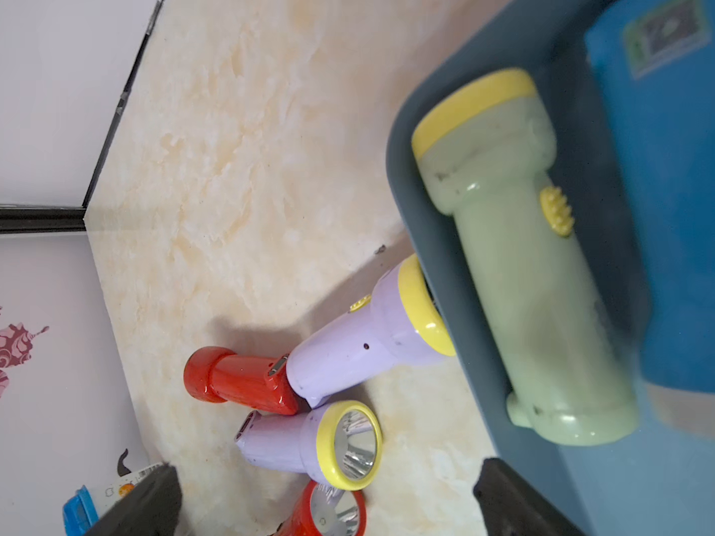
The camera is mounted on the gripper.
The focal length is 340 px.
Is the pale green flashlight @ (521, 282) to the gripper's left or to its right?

Confirmed: right.

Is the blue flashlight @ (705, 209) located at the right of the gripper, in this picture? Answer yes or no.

Yes

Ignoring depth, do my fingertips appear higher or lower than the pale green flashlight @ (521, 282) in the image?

In the image, the fingertips appear lower than the pale green flashlight @ (521, 282).

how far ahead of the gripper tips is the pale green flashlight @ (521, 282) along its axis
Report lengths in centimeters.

I'd say 4.6 cm.

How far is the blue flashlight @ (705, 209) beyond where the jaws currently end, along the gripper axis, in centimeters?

Around 2.5 cm to go.

